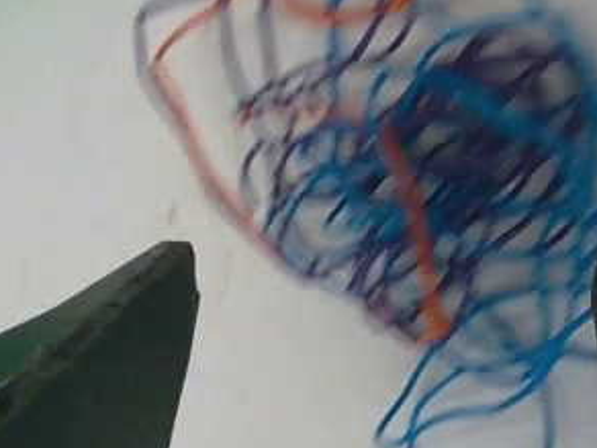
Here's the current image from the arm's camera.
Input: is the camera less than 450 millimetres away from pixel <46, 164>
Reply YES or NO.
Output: YES
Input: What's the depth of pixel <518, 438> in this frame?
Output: about 230 millimetres
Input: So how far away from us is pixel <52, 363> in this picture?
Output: about 95 millimetres
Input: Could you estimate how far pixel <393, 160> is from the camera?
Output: about 227 millimetres
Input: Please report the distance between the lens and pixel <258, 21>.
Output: about 259 millimetres
